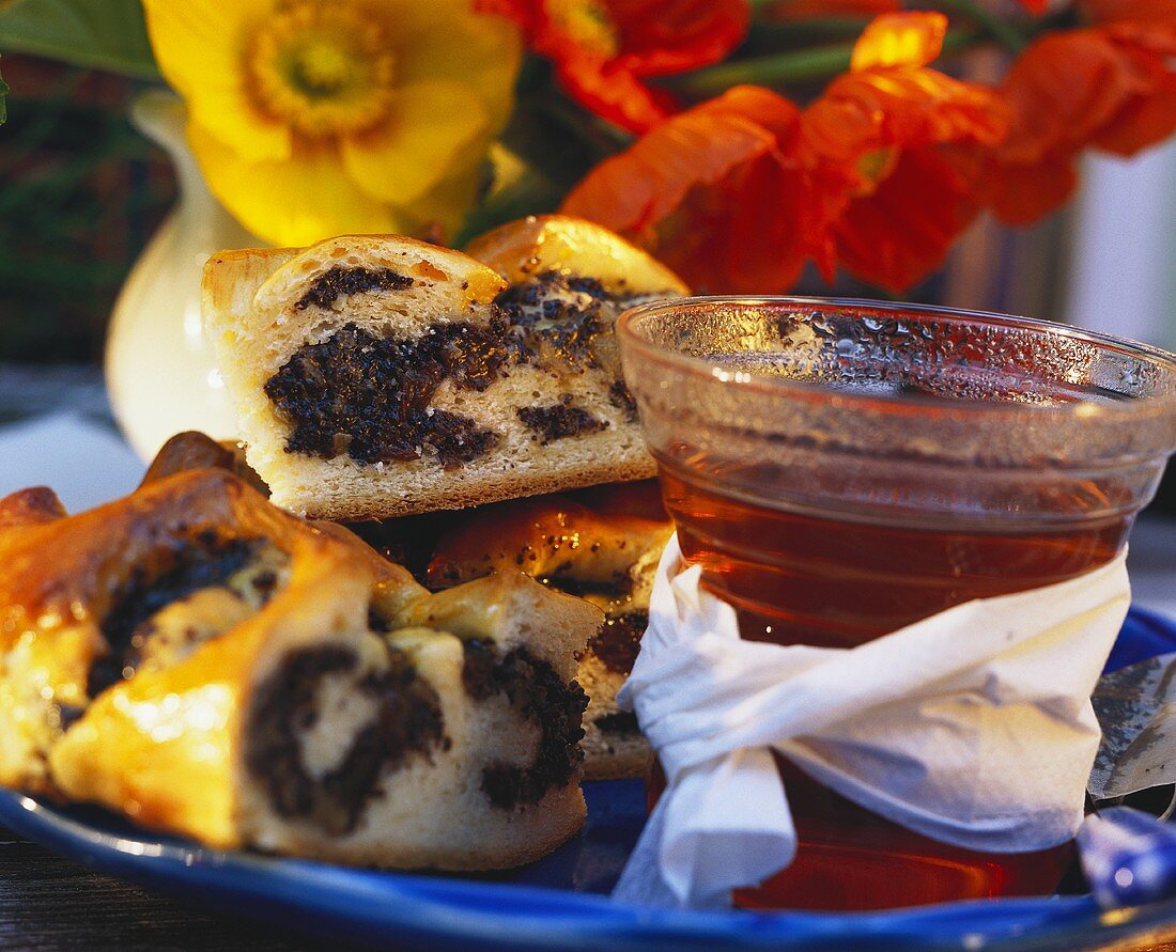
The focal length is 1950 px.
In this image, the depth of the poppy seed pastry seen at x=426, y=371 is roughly 38.6 centimetres.
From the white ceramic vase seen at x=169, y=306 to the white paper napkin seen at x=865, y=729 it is 23.7 centimetres.
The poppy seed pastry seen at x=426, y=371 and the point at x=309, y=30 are 9.0 centimetres apart.
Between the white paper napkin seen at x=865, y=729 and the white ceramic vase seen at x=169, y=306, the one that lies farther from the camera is the white ceramic vase.
